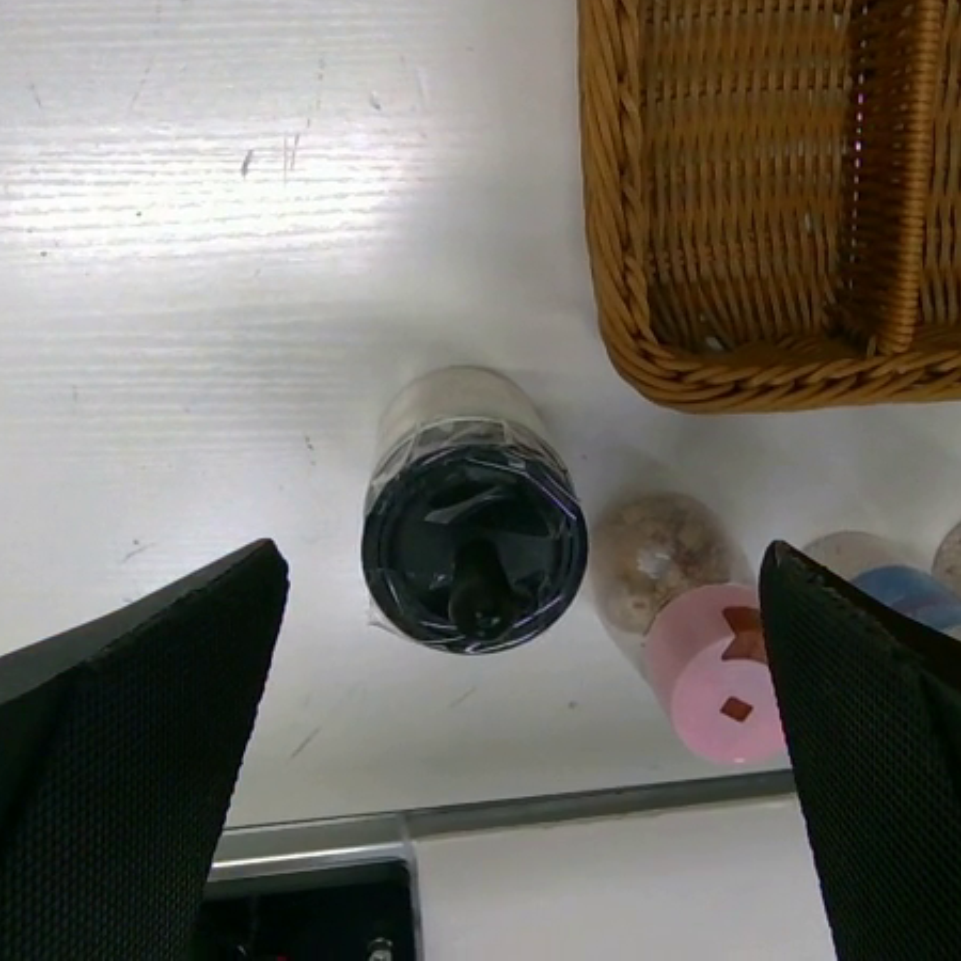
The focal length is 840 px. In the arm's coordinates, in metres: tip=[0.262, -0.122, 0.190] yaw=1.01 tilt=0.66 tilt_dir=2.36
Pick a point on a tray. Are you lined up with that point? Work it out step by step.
Tray: pixel (900, 169)
Where the gripper would land, going straight down: (483, 456)
Offset right in the picture ≈ 0.140 m
Offset up in the picture ≈ 0.078 m
Picture right, in the arm's axes = (cos(yaw), sin(yaw)) = (cos(1.01), sin(1.01)) = (0.532, 0.847)
Picture up, in the arm's axes = (-sin(yaw), cos(yaw)) = (-0.847, 0.532)
Move = offset right × picture right + offset up × picture up = 0.140 × (0.532, 0.847) + 0.078 × (-0.847, 0.532) = (0.008, 0.160) m
Goal = tip + move = (0.262, -0.122) + (0.008, 0.160) = (0.270, 0.038) m
Distance to move = √(0.008² + 0.160²) = 0.160 m
Lined up (within 0.02 m)? 0.160 ≥ 0.02, so no
